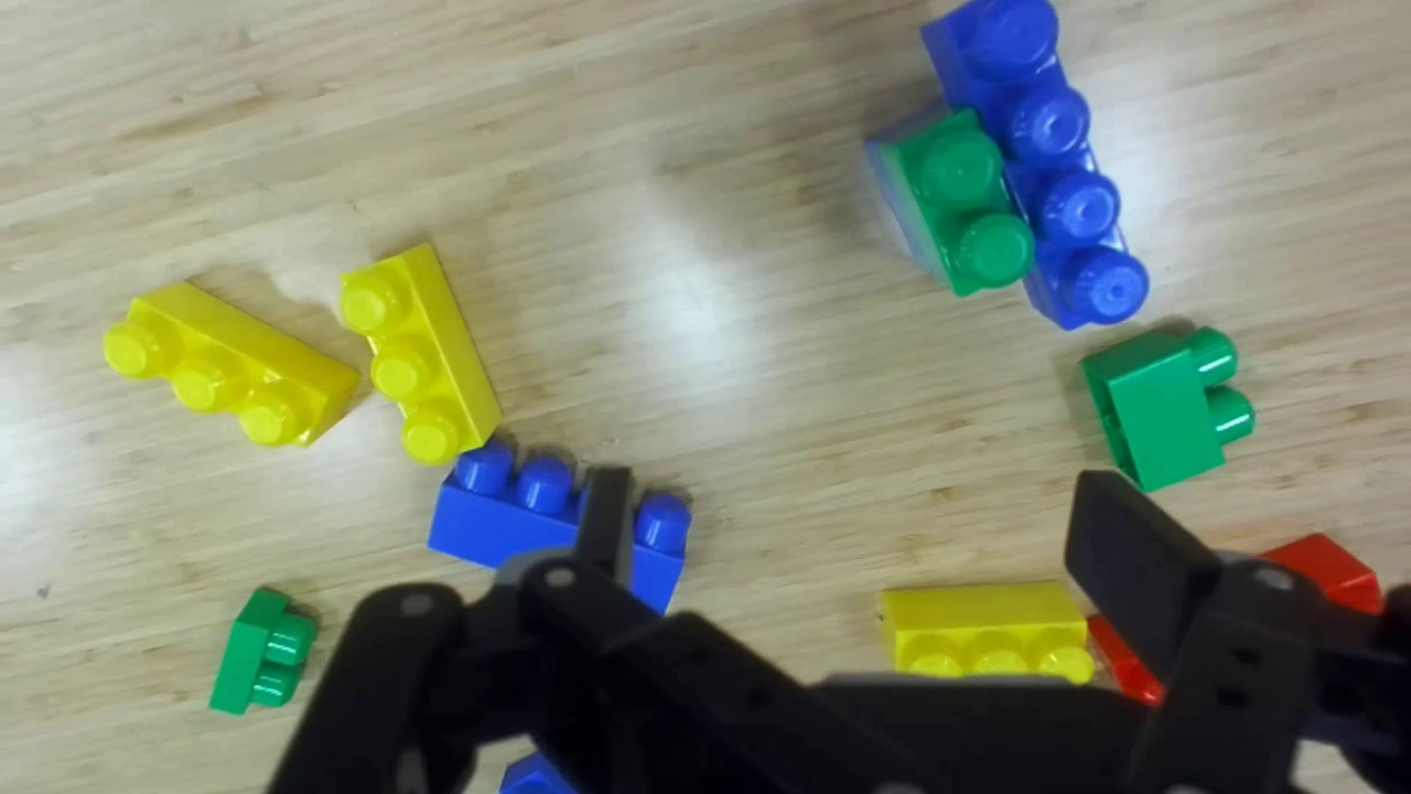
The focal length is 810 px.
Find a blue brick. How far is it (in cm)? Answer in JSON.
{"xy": [992, 42], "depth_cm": 27.5}
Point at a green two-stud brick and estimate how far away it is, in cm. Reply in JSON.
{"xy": [938, 163], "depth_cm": 27.6}
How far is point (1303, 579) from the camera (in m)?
0.114
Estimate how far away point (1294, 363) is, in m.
0.396
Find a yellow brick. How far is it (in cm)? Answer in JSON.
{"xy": [399, 310], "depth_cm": 35.1}
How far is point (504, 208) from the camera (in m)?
0.380
